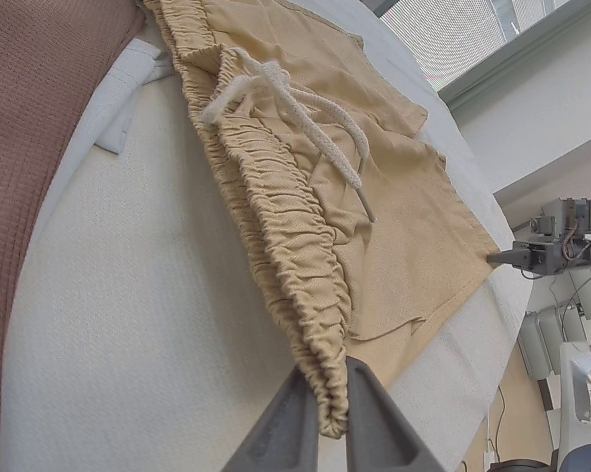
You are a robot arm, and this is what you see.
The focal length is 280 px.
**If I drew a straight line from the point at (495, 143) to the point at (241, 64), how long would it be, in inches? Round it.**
about 84 inches

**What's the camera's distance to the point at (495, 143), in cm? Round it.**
about 160 centimeters

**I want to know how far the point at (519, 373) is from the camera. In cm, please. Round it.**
about 159 centimeters

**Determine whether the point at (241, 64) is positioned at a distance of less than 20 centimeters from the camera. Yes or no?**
yes

